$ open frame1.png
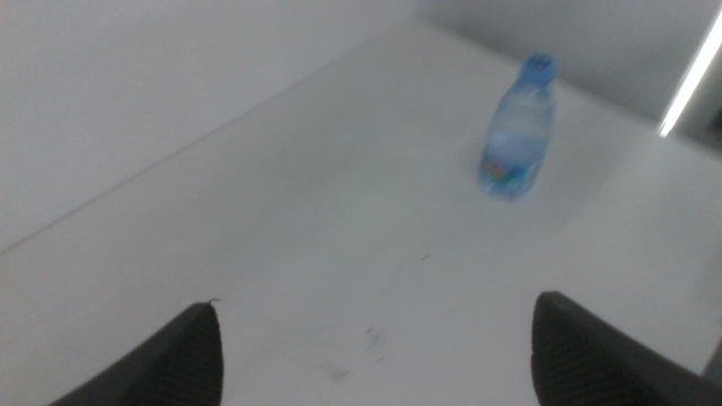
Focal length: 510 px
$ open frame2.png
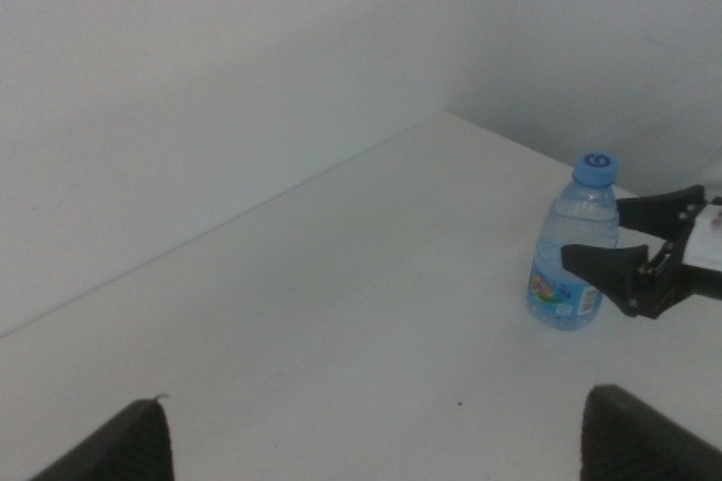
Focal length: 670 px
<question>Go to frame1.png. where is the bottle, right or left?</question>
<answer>right</answer>
